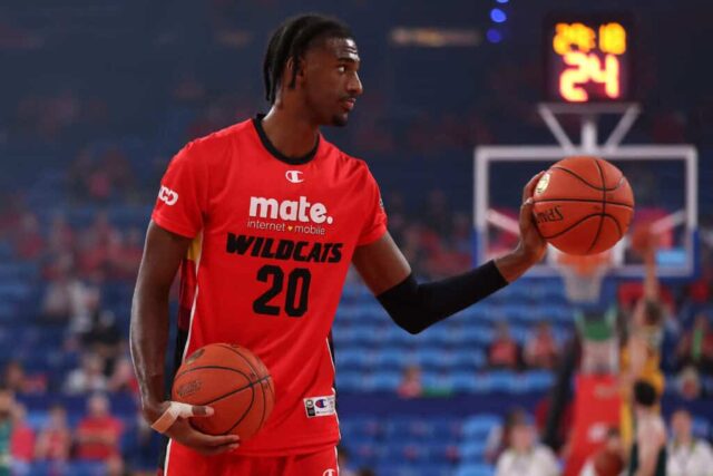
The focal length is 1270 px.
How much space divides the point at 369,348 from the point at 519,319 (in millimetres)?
1893

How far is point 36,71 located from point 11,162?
2316 millimetres

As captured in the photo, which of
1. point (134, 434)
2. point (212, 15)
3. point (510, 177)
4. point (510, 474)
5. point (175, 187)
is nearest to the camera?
point (175, 187)

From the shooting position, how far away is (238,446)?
9.98 feet

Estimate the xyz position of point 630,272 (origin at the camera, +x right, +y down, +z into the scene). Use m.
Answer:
(2.22, 0.28, 10.34)

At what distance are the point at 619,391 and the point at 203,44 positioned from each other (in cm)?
1245

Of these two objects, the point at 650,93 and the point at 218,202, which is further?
the point at 650,93

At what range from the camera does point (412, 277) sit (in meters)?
3.47

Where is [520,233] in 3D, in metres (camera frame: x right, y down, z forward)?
(0.45, -0.01, 3.49)

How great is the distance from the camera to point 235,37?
21.2 meters

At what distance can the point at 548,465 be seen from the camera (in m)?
10.7

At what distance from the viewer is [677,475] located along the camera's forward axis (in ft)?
34.2

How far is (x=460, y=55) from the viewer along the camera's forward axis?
66.9 ft

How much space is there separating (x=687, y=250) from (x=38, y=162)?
12398mm

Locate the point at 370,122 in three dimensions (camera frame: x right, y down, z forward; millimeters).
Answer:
(219, -1822, 20031)

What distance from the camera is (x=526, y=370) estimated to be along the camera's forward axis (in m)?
14.1

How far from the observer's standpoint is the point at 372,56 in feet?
66.8

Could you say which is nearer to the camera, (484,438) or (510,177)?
(484,438)

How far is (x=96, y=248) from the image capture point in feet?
57.2

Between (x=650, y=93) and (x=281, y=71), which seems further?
(x=650, y=93)

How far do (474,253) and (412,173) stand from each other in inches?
336

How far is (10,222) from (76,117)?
298 centimetres

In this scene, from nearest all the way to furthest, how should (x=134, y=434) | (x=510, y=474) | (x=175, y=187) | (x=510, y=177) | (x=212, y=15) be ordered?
(x=175, y=187), (x=510, y=474), (x=134, y=434), (x=510, y=177), (x=212, y=15)
